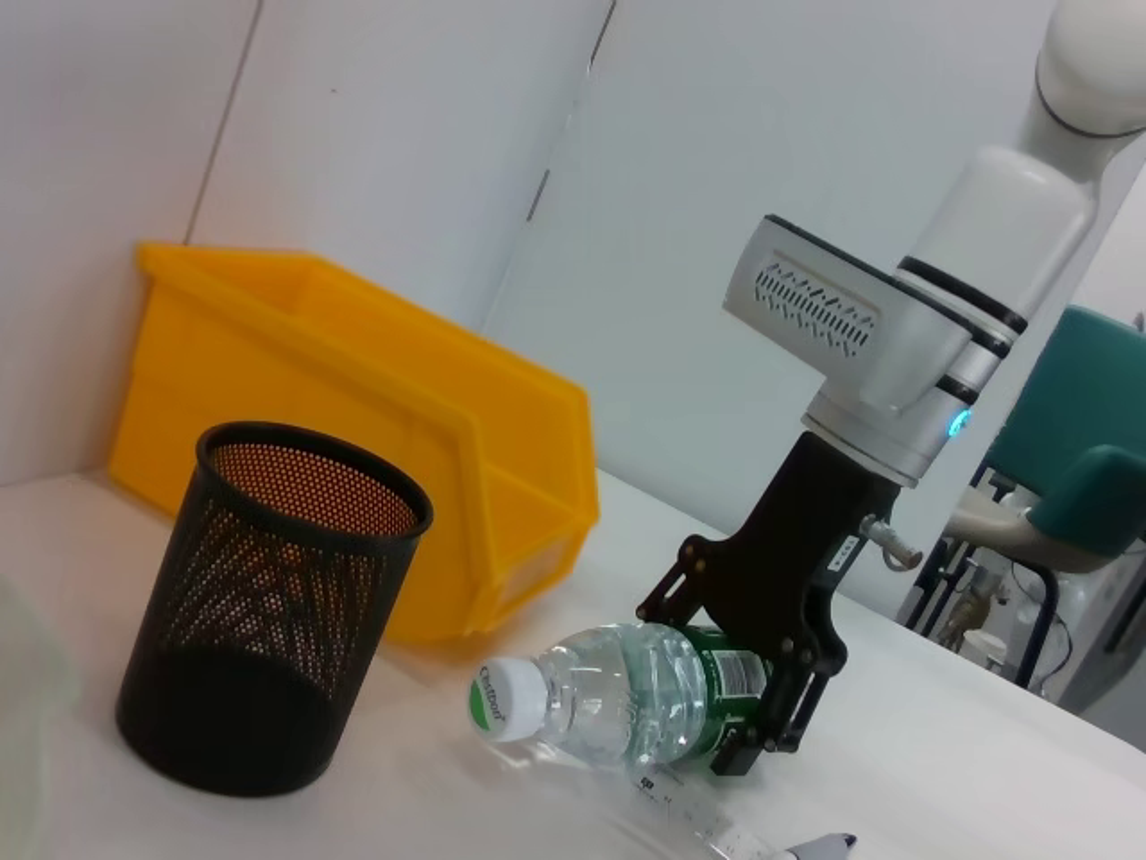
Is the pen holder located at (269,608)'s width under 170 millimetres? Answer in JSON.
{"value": true}
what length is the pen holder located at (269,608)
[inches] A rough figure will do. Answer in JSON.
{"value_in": 5}
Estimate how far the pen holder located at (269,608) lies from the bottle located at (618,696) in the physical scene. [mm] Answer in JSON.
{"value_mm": 158}
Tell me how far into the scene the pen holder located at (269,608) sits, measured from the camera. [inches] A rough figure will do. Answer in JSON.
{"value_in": 14}
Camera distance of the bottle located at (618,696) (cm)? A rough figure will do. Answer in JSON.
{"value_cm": 44}
